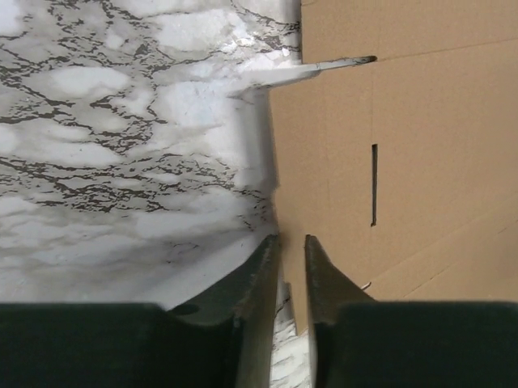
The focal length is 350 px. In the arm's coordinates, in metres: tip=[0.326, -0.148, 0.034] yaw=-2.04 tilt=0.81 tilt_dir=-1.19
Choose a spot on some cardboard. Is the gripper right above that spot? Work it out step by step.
Cardboard: pixel (420, 143)
Going straight down, the gripper lands at: (268, 228)
Offset right in the picture ~ 0.101 m
Offset up in the picture ~ 0.032 m
Picture right, in the arm's axes = (cos(yaw), sin(yaw)) = (cos(-2.04), sin(-2.04)) = (-0.452, -0.892)
Picture up, in the arm's axes = (-sin(yaw), cos(yaw)) = (0.892, -0.452)
Move = offset right * picture right + offset up * picture up = 0.101 * (-0.452, -0.892) + 0.032 * (0.892, -0.452) = (-0.017, -0.105) m
Target = tip + move = (0.326, -0.148) + (-0.017, -0.105) = (0.309, -0.253) m
Length of the move = sqrt((-0.017)**2 + (-0.105)**2) = 0.106 m
Lined up (within 0.02 m)? 0.106 >= 0.02, so no
